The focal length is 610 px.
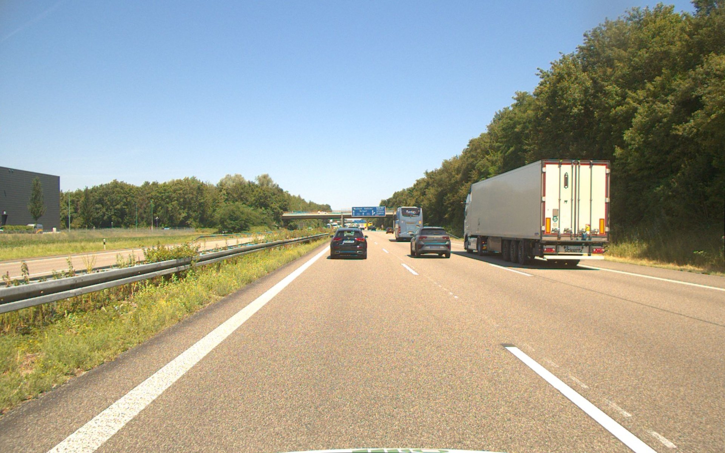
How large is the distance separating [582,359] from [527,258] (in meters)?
18.6

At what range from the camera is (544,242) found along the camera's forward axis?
2442 cm

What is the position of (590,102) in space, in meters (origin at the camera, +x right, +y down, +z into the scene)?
(16.24, -8.40, 44.57)

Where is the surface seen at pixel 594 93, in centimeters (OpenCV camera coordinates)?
(1684, -918, 4538)

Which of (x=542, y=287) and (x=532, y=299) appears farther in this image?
(x=542, y=287)

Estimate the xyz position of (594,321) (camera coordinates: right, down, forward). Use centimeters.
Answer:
(373, 156, 1007)

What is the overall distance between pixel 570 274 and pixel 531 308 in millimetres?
9499

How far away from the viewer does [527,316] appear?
10.8 metres

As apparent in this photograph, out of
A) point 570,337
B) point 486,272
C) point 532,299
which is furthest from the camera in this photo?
point 486,272

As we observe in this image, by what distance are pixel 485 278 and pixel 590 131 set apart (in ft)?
106

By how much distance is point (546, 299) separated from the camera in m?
13.1

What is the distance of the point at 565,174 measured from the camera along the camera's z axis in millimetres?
22133

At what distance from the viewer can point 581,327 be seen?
9.58m

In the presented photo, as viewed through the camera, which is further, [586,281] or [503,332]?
[586,281]

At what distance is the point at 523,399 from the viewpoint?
5.49 metres

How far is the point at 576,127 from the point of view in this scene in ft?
166

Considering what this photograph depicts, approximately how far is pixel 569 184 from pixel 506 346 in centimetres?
1540

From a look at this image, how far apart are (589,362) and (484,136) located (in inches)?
2928

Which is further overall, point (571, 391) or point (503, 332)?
point (503, 332)

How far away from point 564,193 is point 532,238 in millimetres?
2917

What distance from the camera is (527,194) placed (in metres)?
24.9

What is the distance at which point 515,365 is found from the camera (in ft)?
22.4

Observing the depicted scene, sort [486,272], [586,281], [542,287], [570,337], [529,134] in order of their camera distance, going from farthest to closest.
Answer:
1. [529,134]
2. [486,272]
3. [586,281]
4. [542,287]
5. [570,337]
